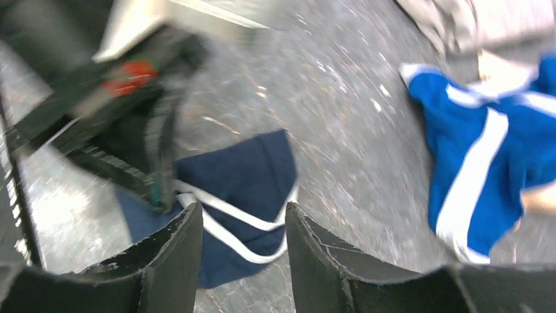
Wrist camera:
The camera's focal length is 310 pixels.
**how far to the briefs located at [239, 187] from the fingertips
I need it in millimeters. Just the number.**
111

